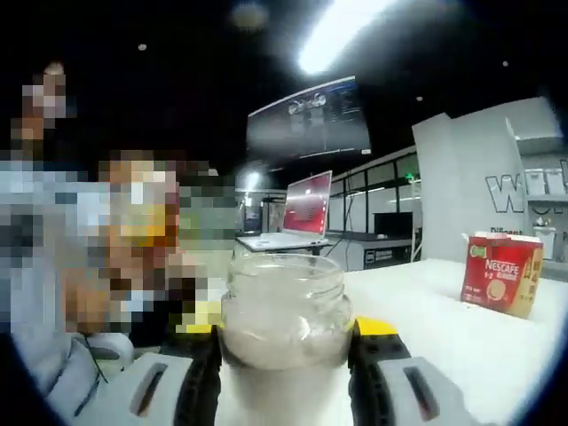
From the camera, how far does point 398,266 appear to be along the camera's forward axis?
760 mm

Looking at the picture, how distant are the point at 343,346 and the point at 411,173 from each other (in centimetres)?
399.1

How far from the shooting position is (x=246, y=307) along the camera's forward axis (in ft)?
0.264

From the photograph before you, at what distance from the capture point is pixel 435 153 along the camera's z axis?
1.823 m

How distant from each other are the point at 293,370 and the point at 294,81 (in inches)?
103.42

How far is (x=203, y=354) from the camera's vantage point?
0.062 meters

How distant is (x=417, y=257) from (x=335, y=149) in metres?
2.455

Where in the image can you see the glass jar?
(284, 311)

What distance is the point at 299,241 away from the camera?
0.623 metres

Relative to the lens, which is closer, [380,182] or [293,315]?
[293,315]

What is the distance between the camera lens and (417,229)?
206.3 centimetres

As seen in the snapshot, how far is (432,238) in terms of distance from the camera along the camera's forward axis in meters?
1.973

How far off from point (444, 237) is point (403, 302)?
2.277 metres

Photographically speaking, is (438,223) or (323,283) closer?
(323,283)

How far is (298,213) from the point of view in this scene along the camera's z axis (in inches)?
31.11

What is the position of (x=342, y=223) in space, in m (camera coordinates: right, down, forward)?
(1.471, -0.187, 4.728)

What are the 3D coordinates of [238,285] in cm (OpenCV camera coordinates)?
(-2.3, 2.7, 8.7)

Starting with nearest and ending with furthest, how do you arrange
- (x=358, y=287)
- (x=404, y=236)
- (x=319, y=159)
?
(x=358, y=287), (x=319, y=159), (x=404, y=236)
